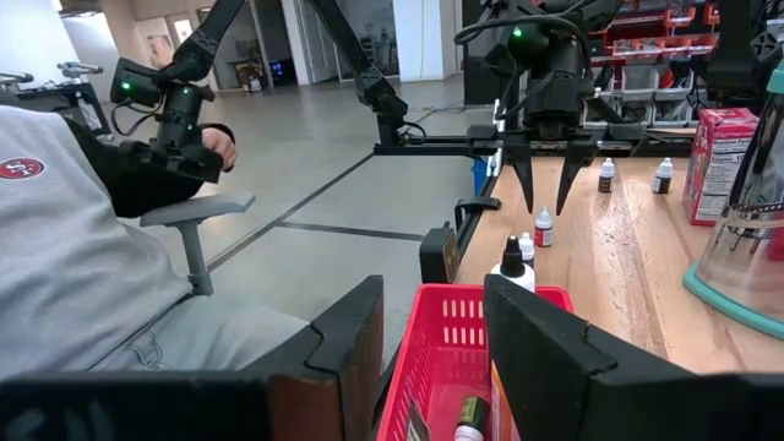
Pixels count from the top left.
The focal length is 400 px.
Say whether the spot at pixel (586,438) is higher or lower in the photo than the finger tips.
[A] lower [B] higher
[A] lower
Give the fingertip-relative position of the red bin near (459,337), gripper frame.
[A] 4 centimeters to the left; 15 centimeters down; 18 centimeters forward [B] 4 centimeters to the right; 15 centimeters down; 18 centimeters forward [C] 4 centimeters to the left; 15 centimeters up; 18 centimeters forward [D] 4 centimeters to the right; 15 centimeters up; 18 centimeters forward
[B] 4 centimeters to the right; 15 centimeters down; 18 centimeters forward
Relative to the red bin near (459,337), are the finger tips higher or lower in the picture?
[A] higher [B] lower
[A] higher
